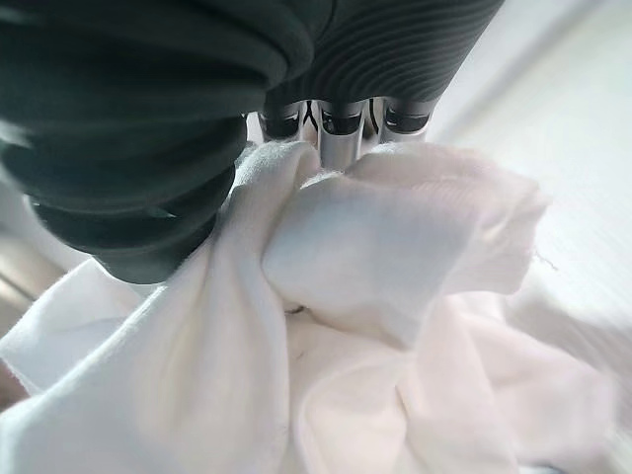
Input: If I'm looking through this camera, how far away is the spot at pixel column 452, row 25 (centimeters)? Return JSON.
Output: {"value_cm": 7}
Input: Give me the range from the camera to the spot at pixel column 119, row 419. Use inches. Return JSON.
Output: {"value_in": 3}
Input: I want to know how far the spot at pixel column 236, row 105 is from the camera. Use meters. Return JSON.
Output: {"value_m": 0.06}
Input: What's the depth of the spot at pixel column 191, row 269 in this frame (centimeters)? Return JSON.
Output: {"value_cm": 7}
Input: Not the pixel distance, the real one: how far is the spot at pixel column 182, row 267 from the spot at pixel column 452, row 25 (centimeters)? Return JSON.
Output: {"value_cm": 8}
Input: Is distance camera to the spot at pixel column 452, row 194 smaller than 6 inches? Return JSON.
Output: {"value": true}
